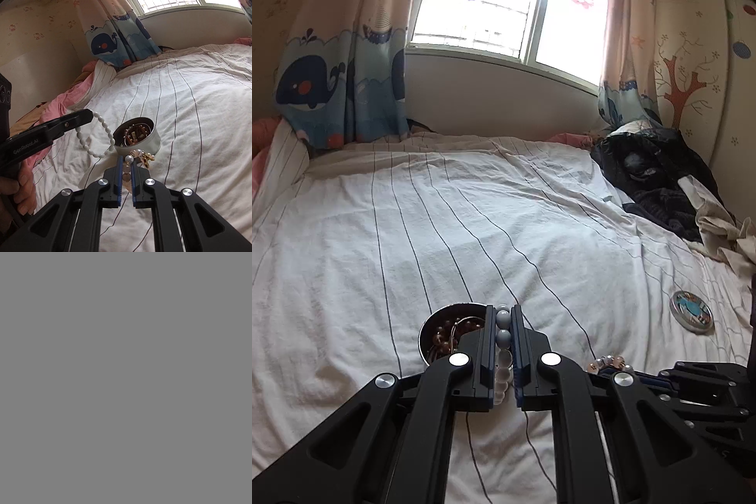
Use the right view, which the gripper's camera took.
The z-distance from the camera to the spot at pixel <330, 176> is fifty-four centimetres.
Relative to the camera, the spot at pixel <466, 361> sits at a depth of eight centimetres.
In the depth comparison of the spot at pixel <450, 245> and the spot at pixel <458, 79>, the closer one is the spot at pixel <450, 245>.
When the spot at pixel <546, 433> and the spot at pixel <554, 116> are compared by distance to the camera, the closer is the spot at pixel <546, 433>.
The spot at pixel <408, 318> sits twenty-six centimetres from the camera.
